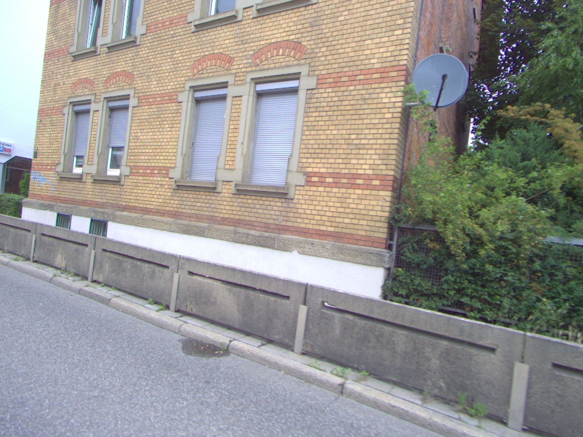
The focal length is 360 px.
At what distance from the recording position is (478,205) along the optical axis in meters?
5.16

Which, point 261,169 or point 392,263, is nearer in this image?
point 392,263

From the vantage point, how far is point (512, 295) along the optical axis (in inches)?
184

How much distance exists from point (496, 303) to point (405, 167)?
2336 millimetres

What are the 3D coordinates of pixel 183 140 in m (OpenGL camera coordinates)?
(-2.35, 1.63, -7.78)

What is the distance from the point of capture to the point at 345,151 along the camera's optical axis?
5.93m

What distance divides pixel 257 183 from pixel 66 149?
22.1ft

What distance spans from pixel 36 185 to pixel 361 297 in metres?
10.5

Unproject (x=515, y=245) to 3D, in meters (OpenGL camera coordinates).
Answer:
(2.88, -0.34, -4.69)

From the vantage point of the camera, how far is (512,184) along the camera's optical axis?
5598 mm

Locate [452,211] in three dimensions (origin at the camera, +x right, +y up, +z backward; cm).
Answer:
(224, 10, -507)

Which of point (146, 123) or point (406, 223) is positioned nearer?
point (406, 223)

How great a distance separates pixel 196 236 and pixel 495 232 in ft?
17.2

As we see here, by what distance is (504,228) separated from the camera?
452cm

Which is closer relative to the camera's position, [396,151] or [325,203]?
[396,151]

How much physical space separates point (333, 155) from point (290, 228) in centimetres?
140

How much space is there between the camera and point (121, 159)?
32.9ft

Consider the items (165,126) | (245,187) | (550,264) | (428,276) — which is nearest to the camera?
(550,264)

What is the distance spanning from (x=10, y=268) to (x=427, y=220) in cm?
782

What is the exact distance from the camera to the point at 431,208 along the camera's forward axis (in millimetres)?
4973

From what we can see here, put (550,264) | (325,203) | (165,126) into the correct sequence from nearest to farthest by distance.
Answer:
(550,264), (325,203), (165,126)

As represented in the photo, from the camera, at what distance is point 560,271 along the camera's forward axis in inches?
176

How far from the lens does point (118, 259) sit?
5889mm
